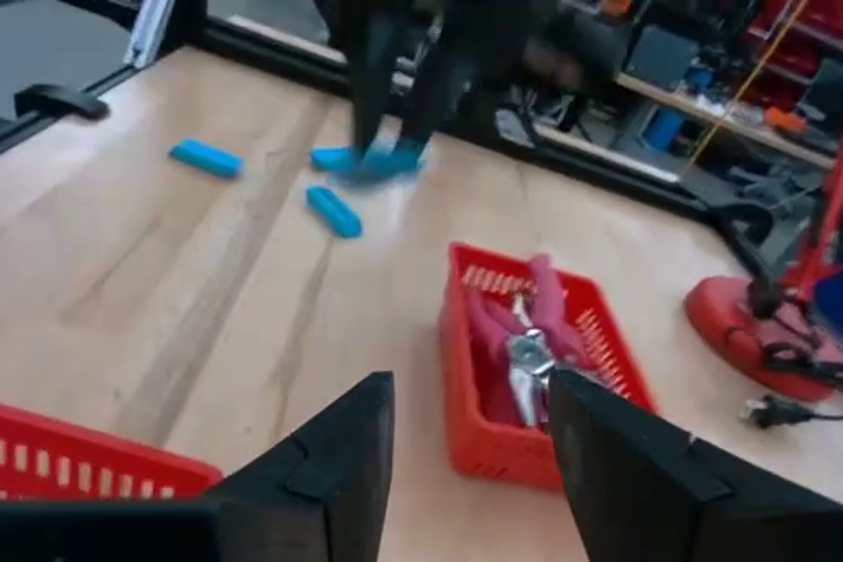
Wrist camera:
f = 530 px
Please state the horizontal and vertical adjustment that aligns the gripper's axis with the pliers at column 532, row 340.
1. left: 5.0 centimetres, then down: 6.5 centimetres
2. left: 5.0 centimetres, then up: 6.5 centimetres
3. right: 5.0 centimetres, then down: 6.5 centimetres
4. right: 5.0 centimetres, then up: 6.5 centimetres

3. right: 5.0 centimetres, then down: 6.5 centimetres

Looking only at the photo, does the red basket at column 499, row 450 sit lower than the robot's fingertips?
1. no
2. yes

2. yes

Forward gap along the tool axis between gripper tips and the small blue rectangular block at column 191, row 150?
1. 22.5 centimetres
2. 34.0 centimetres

2. 34.0 centimetres

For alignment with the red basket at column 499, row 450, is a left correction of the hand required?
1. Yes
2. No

2. No

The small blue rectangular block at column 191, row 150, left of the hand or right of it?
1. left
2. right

1. left

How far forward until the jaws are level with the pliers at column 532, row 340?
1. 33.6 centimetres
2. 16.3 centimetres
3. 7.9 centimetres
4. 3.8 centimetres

2. 16.3 centimetres

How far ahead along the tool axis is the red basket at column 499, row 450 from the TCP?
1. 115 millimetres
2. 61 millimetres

1. 115 millimetres

